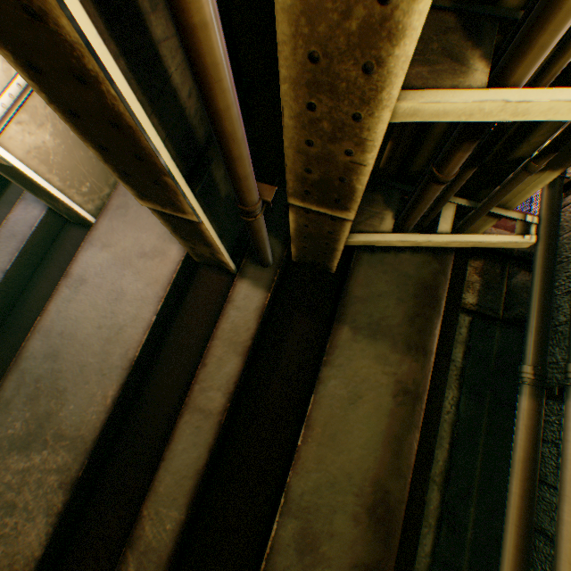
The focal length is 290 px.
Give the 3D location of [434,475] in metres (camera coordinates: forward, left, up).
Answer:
(3.87, -2.02, -2.58)

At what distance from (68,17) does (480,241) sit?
3926mm

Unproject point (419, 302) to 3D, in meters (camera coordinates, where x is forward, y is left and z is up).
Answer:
(3.71, -1.75, -0.23)

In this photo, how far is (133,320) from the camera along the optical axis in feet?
12.5

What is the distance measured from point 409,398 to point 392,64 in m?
3.29

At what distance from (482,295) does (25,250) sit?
702cm

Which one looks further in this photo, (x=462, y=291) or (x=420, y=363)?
(x=462, y=291)

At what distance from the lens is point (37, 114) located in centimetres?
333

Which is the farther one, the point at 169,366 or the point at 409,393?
the point at 169,366

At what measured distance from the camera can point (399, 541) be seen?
11.2 feet

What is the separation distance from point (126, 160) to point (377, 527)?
13.9 feet

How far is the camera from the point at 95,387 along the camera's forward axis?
11.8 feet

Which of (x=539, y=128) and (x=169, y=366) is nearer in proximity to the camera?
(x=539, y=128)

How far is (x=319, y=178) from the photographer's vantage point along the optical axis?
2.33 metres

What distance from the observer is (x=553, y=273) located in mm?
3146

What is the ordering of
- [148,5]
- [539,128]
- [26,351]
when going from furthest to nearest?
[26,351] > [539,128] > [148,5]

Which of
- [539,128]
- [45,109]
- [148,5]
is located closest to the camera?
[148,5]

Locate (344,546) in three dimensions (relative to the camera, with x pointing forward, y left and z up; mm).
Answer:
(2994, -622, -2737)

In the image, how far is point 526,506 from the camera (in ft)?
8.30

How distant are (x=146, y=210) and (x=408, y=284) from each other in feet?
12.9

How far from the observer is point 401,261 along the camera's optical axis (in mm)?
3891

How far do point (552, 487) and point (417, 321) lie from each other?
6.26 feet

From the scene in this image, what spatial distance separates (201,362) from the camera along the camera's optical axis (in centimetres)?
361
